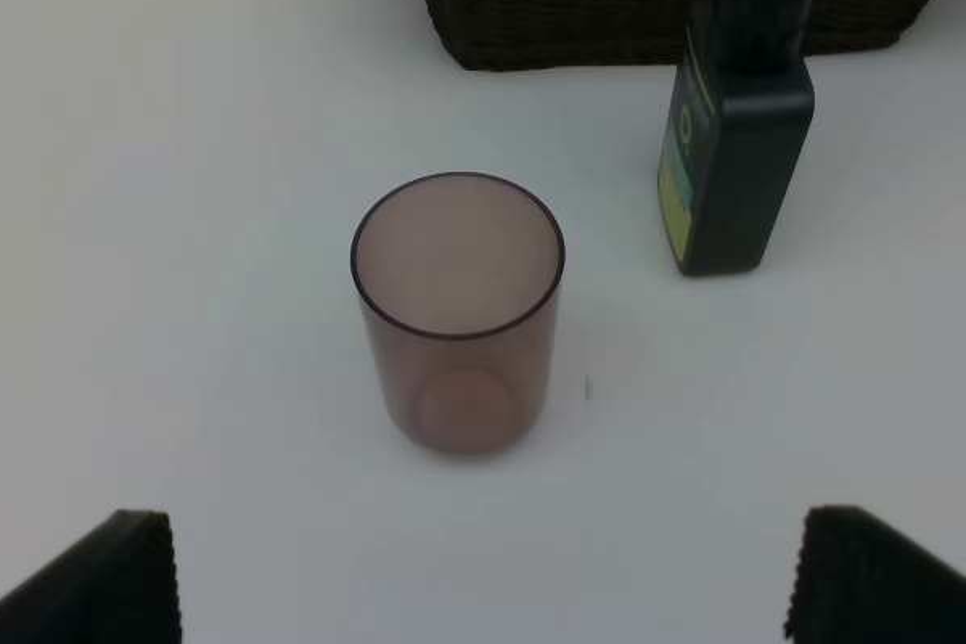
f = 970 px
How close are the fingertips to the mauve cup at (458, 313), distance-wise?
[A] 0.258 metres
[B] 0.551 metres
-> [A]
